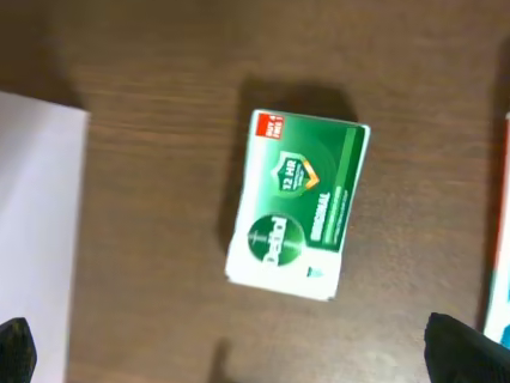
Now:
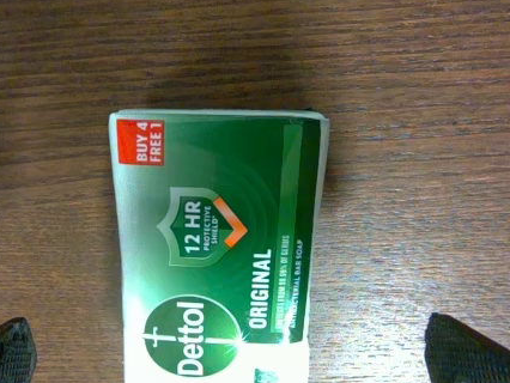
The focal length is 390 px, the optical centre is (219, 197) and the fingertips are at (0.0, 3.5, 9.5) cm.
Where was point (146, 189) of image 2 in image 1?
[267, 151]
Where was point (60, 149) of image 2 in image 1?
[206, 128]
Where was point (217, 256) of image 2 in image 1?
[299, 193]
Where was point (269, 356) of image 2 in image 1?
[319, 258]
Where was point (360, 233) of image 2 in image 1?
[380, 207]
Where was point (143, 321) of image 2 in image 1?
[249, 226]
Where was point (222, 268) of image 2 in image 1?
[300, 200]
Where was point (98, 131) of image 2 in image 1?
[231, 122]
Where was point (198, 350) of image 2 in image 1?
[278, 248]
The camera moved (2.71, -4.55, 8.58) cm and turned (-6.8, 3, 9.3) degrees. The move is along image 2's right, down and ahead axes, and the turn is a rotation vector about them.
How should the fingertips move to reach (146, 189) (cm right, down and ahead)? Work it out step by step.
Same point in image 1: (267, 151)
Lens distortion: small
Corrected for the turn = (267, 151) rotated by (6.8, -3, -9.3) degrees = (235, 98)
Shift in y = 98 − 189 = -91 px
Pixels from centre = 98 − 197 = -99 px
Depth = (focal length × move down − pixels from centre × move ahead) / shift = (390 × (-4.55) − (-99) × 8.58) / (-91) = (-1774.5 − (-849.42)) / (-91) = -925.08 / (-91) = 10.2 cm
Right of the camera = (x − centre x) × depth / focal length = (146 − 219) × 10.2 / 390 = -1.9 cm
Down from the camera = (y − centre y) × depth / focal length = (189 − 197) × 10.2 / 390 = -0.2 cm
From the fingertips = (right, down, depth) − fingertips = (-1.9, -0.2, 10.2) − (0.0, 3.5, 9.5) = (-1.9, -3.7, 0.7) cm
If I closed now, would that point be between the fingertips? no
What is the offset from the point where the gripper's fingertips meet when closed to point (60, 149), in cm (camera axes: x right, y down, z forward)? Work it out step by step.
Same point in image 1: (206, 128)
Lens distortion: small
Corrected for the turn = (206, 128) rotated by (6.8, -3, -9.3) degrees = (170, 84)
Shift in x = 170 − 60 = 110 px
Pixels from centre = 170 − 219 = -49 px
Depth = (focal length × move right − pixels from centre × move ahead) / shift = (390 × 2.71 − (-49) × 8.58) / 110 = (1056.9 − (-420.42)) / 110 = 1477.32 / 110 = 13.4 cm
Right of the camera = (x − centre x) × depth / focal length = (60 − 219) × 13.4 / 390 = -5.5 cm
Down from the camera = (y − centre y) × depth / focal length = (149 − 197) × 13.4 / 390 = -1.6 cm
From the fingertips = (right, down, depth) − fingertips = (-5.5, -1.6, 13.4) − (0.0, 3.5, 9.5) = (-5.5, -5.1, 3.9) cm
If I closed now, would that point be between the fingertips? no
